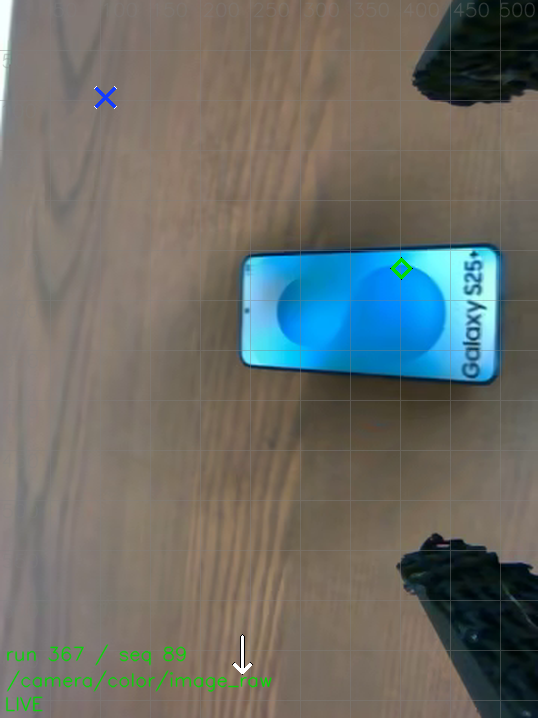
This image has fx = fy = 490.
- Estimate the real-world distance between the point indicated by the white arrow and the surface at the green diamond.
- Around 286 millimeters.
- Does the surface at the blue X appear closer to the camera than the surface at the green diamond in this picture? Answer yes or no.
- No
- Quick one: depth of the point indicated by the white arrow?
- Depth: 341 millimeters.
